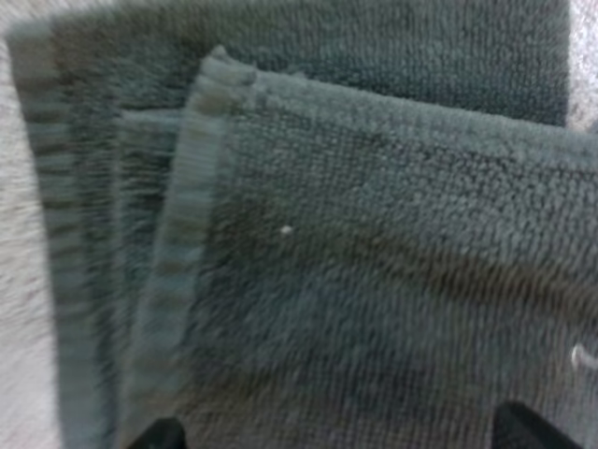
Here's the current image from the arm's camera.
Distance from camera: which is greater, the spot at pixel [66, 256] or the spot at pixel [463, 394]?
The spot at pixel [66, 256]
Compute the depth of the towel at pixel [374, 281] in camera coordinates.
About 0.124 m
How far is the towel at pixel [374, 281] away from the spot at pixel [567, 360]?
About 0.045 m
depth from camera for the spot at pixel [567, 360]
About 0.123 m
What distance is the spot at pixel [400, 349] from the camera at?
About 0.121 m
